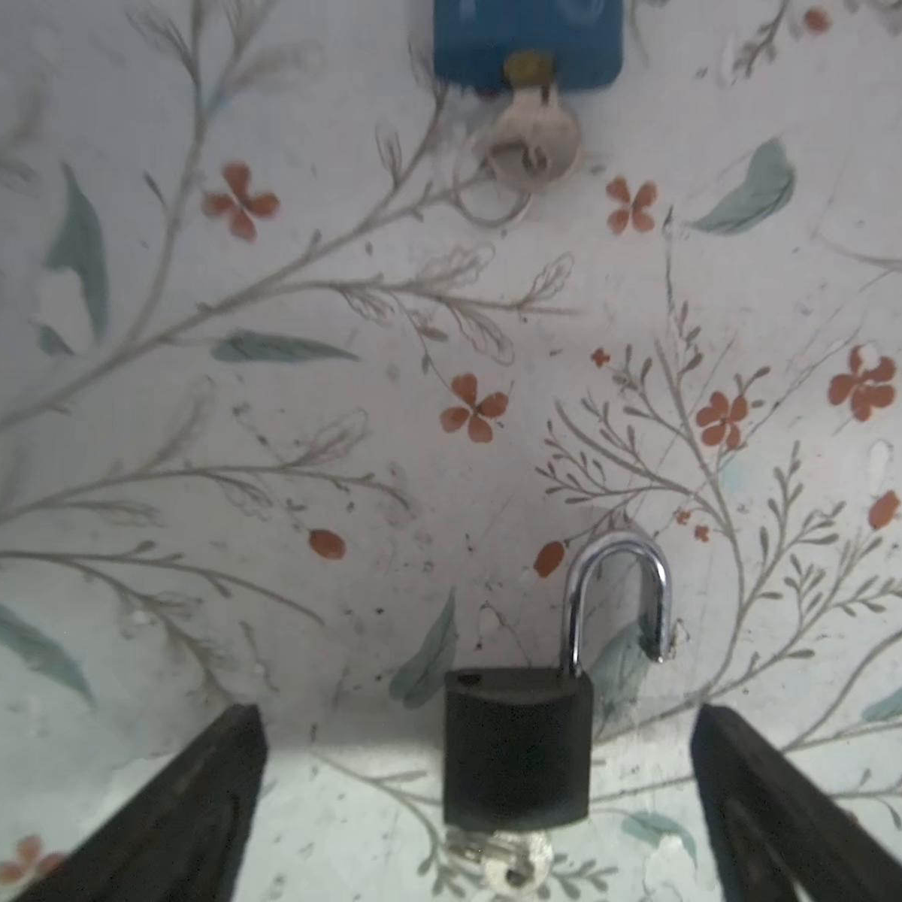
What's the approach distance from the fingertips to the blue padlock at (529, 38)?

56 millimeters

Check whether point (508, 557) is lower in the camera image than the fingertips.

No

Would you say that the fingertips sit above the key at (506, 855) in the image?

Yes

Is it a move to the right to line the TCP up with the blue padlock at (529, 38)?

Yes

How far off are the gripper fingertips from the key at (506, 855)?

47 millimeters

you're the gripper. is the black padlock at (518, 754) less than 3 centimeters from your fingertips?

Yes

